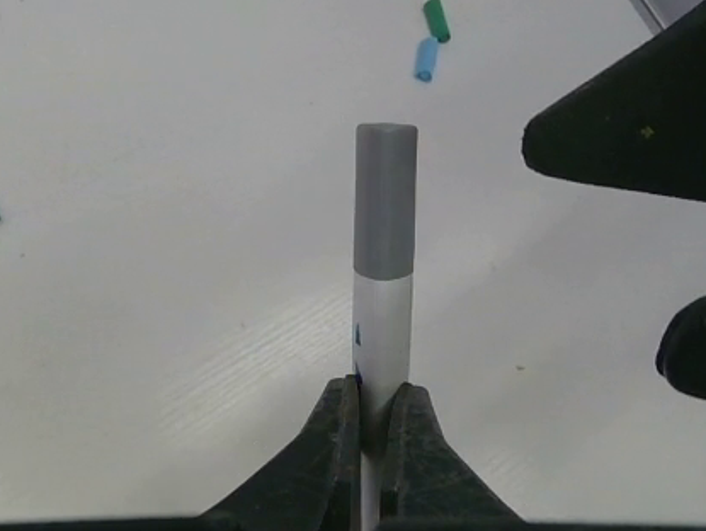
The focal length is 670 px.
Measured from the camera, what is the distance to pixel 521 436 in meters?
0.389

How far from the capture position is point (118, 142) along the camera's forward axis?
37.3 cm

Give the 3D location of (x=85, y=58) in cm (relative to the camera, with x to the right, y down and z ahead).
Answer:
(-14.5, -11.2, 38.5)

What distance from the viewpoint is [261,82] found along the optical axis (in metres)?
0.418

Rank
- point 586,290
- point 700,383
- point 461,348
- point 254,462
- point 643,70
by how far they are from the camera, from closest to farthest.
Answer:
point 700,383 < point 643,70 < point 254,462 < point 461,348 < point 586,290

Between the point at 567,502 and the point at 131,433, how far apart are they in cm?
25.1

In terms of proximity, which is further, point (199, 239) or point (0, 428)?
point (199, 239)

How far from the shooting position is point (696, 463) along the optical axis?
1.397ft

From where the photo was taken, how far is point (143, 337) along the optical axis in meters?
0.340

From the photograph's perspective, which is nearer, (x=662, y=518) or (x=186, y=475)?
(x=186, y=475)

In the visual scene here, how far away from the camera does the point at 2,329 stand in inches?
12.63

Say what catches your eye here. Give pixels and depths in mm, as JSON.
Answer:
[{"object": "loose green cap", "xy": [439, 19], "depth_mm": 479}, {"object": "loose blue cap", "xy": [427, 60], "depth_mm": 463}, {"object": "grey cap", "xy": [387, 220], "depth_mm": 125}, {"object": "white pen", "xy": [383, 332], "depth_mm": 129}]

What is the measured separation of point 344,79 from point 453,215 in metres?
0.112

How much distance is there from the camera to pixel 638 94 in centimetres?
16.2

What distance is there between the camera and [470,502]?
7.8 cm

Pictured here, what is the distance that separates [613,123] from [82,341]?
0.266 meters

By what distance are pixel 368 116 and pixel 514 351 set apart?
0.578 ft

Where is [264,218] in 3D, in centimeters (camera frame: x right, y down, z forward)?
(-4.9, -2.6, 38.6)
